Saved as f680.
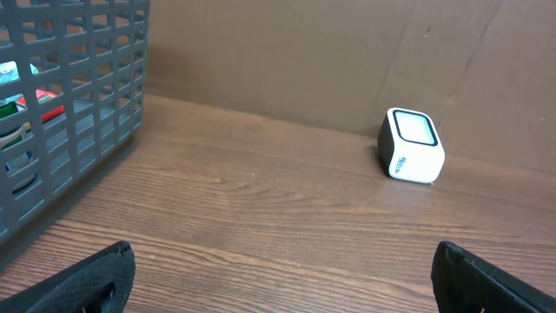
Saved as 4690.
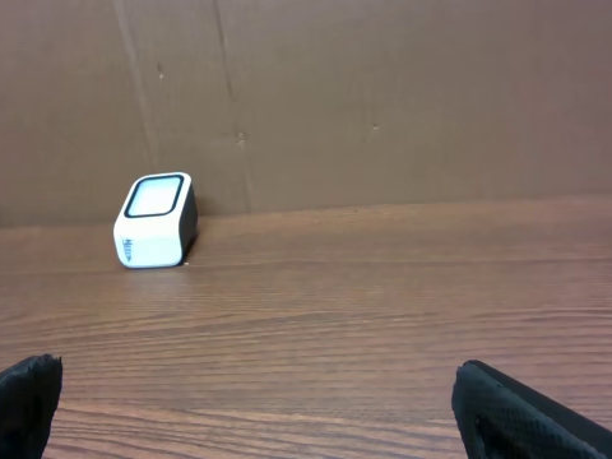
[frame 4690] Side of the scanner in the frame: left.
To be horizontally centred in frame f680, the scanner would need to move left.
